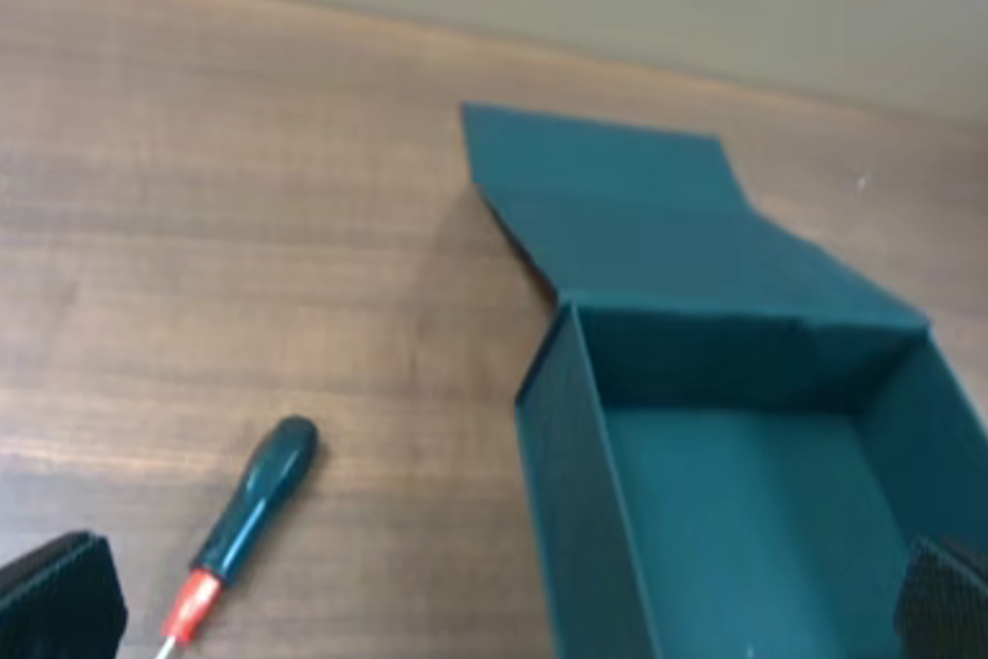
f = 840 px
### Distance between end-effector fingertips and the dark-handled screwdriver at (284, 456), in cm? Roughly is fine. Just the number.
27

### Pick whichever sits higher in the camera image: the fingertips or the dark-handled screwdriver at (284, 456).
the dark-handled screwdriver at (284, 456)

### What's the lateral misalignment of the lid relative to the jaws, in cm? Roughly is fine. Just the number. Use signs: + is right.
7

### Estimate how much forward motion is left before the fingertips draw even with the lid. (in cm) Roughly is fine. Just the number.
42

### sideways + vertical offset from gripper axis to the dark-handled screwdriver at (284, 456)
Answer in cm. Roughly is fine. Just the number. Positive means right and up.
[-9, -14]

